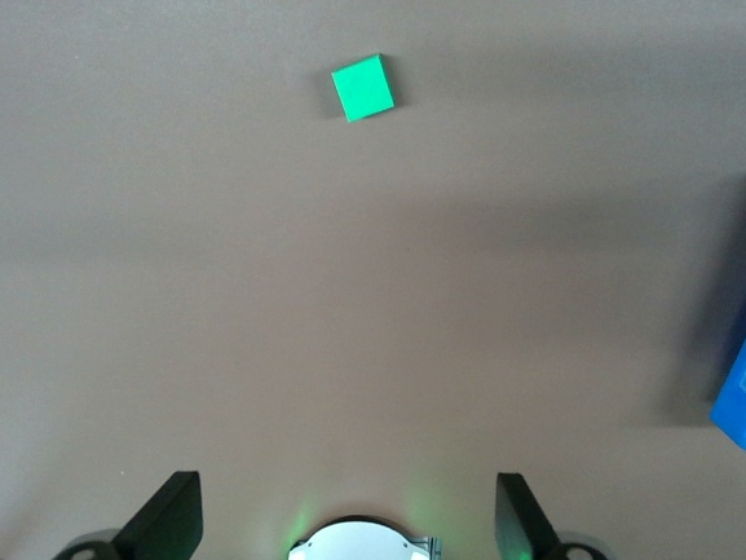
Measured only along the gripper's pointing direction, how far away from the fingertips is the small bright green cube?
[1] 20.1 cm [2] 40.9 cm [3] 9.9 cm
1
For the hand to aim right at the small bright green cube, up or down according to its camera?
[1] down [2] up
2
